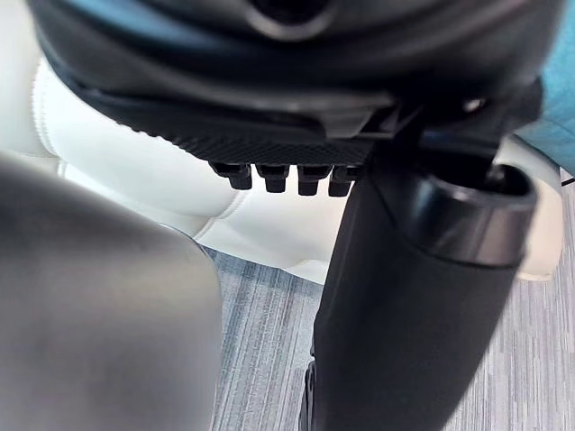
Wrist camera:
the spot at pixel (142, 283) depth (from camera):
16.3 cm.
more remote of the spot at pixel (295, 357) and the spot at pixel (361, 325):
The spot at pixel (295, 357).
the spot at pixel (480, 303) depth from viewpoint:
5.0 cm.
